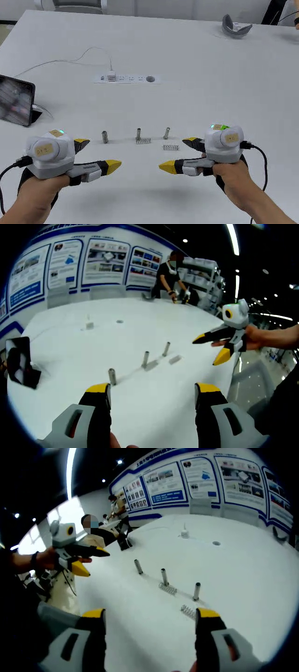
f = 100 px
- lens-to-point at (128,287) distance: 2.10 m.
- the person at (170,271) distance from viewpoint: 1.23 m.
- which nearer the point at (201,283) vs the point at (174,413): The point at (174,413).
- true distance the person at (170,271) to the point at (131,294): 1.31 m.
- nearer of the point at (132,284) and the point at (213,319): The point at (213,319).
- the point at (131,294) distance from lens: 2.27 m.
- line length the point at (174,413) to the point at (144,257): 2.70 m.
